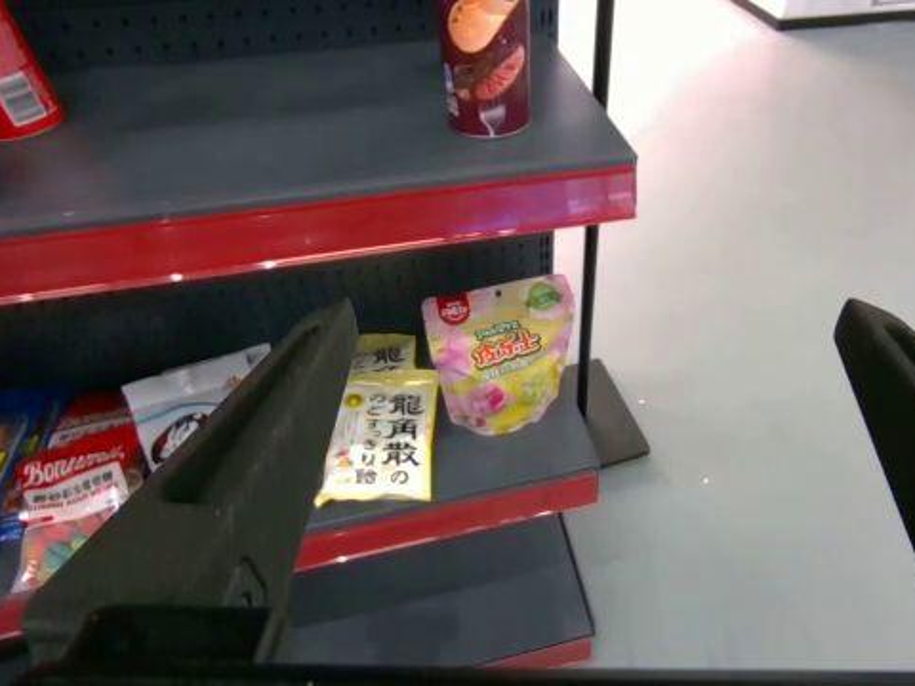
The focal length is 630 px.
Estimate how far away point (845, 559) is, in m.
1.327
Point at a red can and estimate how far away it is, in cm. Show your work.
Location: (473, 105)
Endpoints: (445, 68), (528, 68)
Apparent span = 528 - 445 = 83 px
True span: about 6.3 cm
Depth = focal length * true span / apparent span = 630 * 6.3 / 83 = 47.8 cm
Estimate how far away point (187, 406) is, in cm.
77.2
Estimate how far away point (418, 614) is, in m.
1.093
